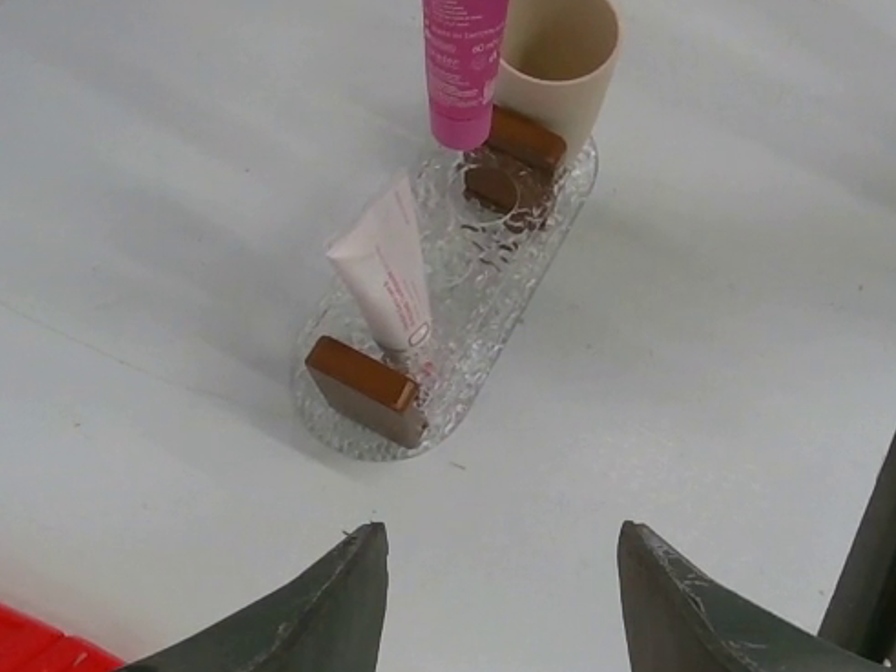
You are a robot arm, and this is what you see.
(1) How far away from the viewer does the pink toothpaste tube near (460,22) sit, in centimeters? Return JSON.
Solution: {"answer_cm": 26.8}
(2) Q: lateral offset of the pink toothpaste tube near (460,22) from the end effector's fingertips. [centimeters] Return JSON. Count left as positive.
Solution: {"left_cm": 1.6}
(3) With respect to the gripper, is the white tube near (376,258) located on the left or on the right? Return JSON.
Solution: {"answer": "left"}
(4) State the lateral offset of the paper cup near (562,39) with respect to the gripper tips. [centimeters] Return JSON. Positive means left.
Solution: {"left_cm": -3.7}
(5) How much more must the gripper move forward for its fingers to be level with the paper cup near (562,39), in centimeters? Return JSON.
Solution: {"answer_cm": 39.8}
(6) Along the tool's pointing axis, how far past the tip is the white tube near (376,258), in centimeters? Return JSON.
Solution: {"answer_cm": 17.8}
